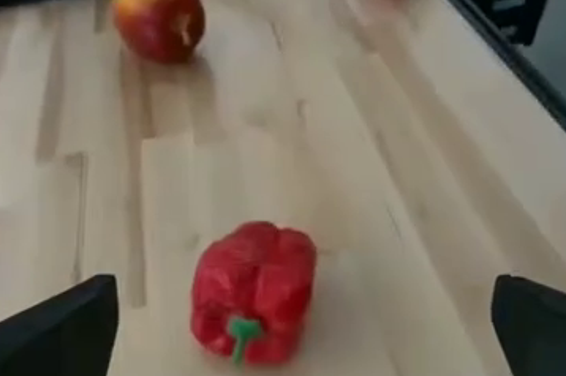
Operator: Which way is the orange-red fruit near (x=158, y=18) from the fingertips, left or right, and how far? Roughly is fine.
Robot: left by 10 centimeters
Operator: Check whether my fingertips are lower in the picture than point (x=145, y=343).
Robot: no
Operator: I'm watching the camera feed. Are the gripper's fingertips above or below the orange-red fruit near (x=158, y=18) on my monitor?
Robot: below
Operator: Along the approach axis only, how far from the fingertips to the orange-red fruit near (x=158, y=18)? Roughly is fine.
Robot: 37 centimeters
